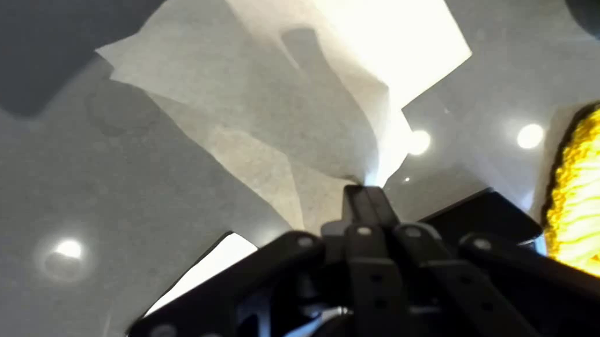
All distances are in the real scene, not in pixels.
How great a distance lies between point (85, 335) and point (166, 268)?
11.4 cm

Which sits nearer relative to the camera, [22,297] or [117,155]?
[117,155]

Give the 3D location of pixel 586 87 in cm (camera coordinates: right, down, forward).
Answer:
(27.5, -7.8, 41.5)

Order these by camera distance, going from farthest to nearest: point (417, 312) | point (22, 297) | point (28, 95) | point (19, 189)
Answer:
1. point (22, 297)
2. point (19, 189)
3. point (28, 95)
4. point (417, 312)

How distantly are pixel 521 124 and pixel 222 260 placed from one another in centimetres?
31.9

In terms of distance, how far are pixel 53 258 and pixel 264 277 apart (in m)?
0.35

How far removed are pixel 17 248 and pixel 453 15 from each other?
0.42 meters

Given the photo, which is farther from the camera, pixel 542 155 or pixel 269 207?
pixel 542 155

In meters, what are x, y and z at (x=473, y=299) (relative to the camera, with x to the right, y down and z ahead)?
(0.037, 0.028, 0.092)

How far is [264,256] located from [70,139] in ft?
0.93

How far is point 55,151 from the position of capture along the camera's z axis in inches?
13.12

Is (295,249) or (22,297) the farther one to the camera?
(22,297)

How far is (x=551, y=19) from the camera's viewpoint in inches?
14.81

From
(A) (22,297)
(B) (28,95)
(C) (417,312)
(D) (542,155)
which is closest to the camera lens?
(C) (417,312)

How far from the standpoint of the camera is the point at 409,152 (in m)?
0.41

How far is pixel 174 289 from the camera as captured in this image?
1.351ft

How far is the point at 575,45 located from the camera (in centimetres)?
39.3

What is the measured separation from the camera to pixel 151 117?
13.32 inches

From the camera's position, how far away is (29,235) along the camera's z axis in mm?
359

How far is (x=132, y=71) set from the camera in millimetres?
320

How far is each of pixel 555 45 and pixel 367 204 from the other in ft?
1.11

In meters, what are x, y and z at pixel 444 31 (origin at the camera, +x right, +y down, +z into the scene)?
(0.120, -0.115, 0.359)

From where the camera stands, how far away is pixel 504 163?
1.428ft
